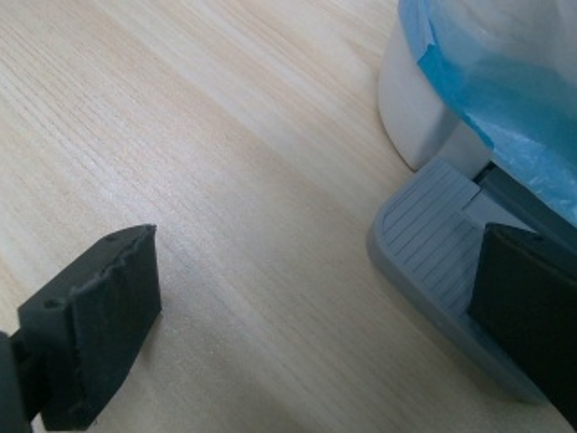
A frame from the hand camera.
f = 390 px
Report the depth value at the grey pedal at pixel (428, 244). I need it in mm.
113 mm from the camera.
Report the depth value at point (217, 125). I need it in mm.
138 mm from the camera.
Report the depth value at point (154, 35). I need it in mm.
156 mm from the camera.
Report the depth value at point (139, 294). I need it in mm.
79 mm from the camera.
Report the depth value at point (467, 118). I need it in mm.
102 mm from the camera.
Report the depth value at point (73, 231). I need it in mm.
110 mm from the camera.
